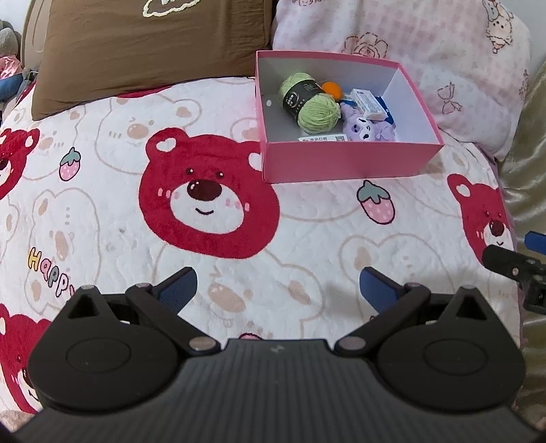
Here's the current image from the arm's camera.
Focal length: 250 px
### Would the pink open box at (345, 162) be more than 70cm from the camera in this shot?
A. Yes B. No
B

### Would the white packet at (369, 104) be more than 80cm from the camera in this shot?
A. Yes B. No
B

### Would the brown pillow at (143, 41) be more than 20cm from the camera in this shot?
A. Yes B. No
A

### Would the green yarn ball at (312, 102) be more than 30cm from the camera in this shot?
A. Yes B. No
A

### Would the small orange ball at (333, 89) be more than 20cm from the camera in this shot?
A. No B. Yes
B

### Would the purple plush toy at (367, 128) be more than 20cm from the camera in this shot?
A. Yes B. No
A

